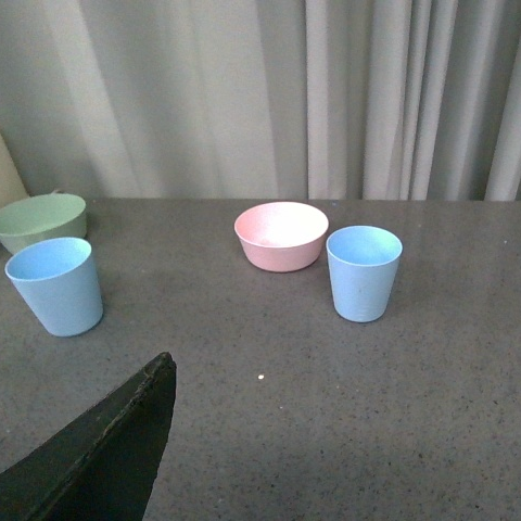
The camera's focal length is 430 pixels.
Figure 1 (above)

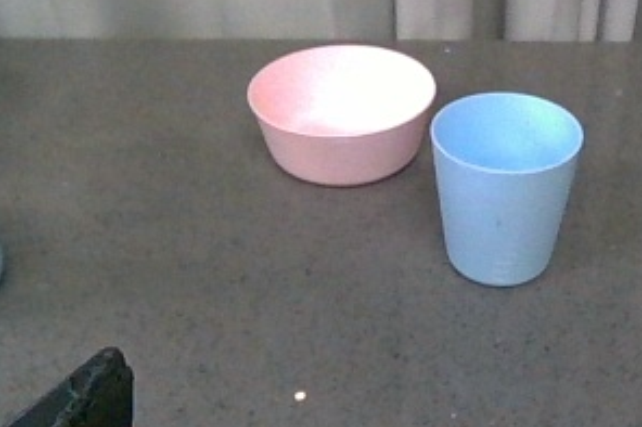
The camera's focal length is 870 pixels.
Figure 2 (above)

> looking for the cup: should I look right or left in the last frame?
right
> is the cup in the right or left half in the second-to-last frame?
right
